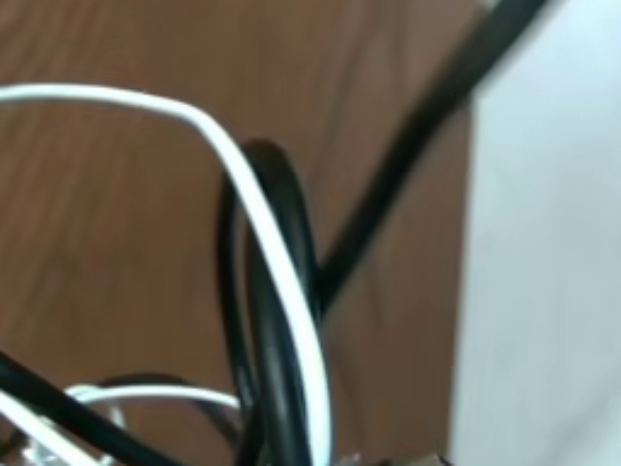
Is it the case that the point at (525, 277) is closer to the camera than the point at (132, 241)? (yes/no) Answer: no
Does the camera see the point at (607, 370) at a greater distance than the point at (391, 263)? (yes/no) Answer: no
How much distance separates the camera from the point at (617, 168)? Tell me briefly. Answer: 49.7 cm from the camera.
